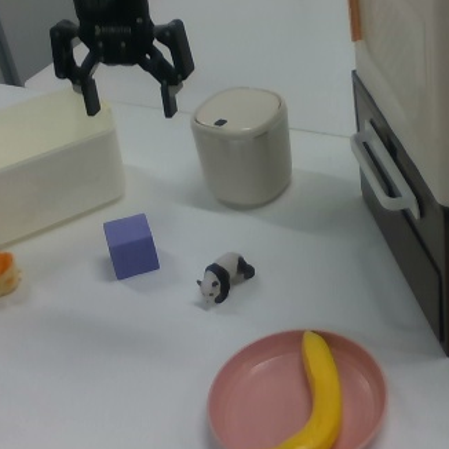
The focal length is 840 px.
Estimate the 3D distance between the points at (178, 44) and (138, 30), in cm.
4.4
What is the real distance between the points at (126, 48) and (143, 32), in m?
0.026
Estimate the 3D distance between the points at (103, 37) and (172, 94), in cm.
9.2
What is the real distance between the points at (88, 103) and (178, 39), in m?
0.134
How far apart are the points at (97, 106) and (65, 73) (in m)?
0.053
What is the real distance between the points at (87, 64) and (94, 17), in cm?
6.8
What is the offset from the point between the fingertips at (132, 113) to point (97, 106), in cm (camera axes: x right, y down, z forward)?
-4.2, -0.8, 1.1
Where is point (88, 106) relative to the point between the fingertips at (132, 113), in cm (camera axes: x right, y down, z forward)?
-4.8, -0.7, -0.3
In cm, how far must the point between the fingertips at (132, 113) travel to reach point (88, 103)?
4.9
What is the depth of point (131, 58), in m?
0.872
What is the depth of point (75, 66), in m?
0.919
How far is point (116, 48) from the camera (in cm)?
87.7
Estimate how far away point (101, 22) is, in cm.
83.7
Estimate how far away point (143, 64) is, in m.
0.871
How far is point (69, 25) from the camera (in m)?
0.893
